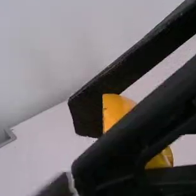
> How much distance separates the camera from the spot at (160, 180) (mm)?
Approximately 61 mm.
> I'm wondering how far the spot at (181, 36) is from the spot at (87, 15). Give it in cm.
~41.8 cm
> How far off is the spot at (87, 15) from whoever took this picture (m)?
0.481 m.
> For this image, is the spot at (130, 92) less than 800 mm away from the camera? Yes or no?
yes
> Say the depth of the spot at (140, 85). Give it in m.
0.539 m from the camera.
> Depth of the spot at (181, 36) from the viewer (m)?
About 0.088 m.
